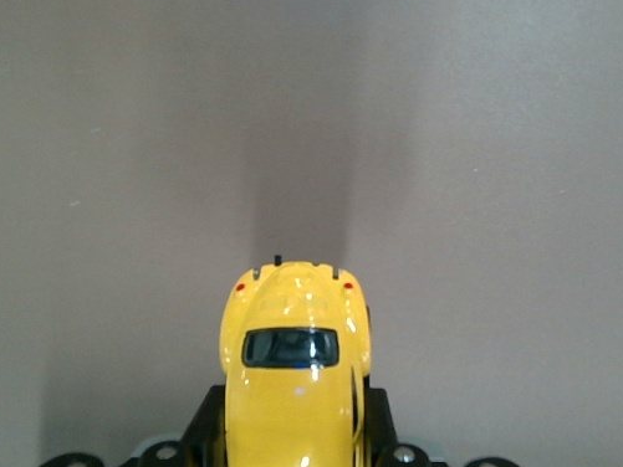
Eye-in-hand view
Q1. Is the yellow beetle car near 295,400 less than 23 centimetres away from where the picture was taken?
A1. yes

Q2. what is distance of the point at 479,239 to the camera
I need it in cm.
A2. 24

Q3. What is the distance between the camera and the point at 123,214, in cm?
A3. 27

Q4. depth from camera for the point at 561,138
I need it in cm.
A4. 24

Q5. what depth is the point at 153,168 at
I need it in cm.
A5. 26

